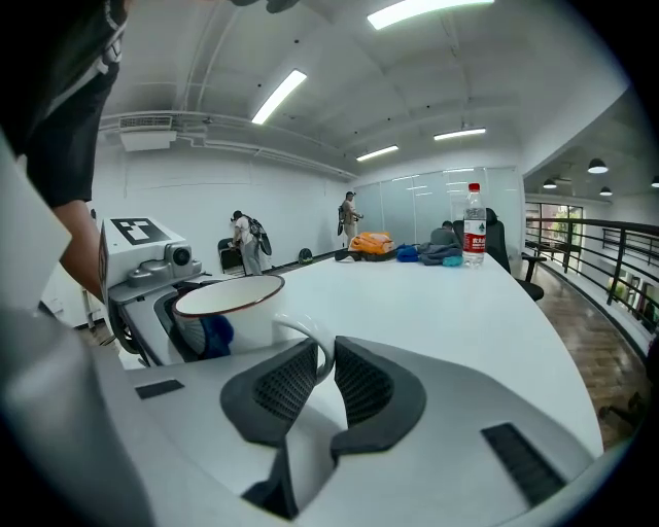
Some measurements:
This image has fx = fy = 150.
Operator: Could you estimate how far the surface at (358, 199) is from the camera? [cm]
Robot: 574.8 cm
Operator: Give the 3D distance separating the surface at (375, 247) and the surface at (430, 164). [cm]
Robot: 526.8 cm
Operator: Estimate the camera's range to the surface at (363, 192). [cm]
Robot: 553.9 cm
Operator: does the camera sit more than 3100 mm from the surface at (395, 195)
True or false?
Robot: true
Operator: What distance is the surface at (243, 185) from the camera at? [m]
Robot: 3.191 m
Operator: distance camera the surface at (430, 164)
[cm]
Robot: 375.7 cm
